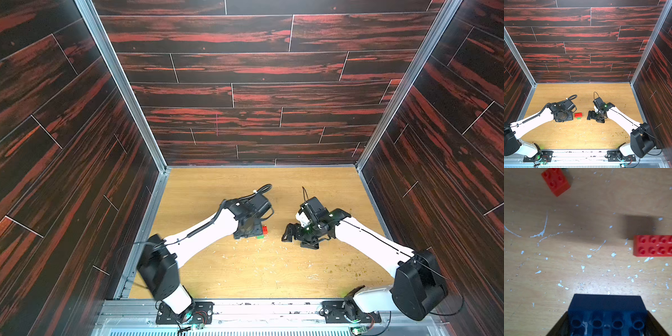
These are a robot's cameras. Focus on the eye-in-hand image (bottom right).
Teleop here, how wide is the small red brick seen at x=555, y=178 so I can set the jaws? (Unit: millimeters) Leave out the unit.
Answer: 31
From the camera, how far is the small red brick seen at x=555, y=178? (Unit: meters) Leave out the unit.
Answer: 0.174
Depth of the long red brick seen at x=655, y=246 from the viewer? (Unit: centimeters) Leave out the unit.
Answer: 16.1
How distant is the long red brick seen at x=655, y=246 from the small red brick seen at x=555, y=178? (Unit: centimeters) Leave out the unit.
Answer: 19.0
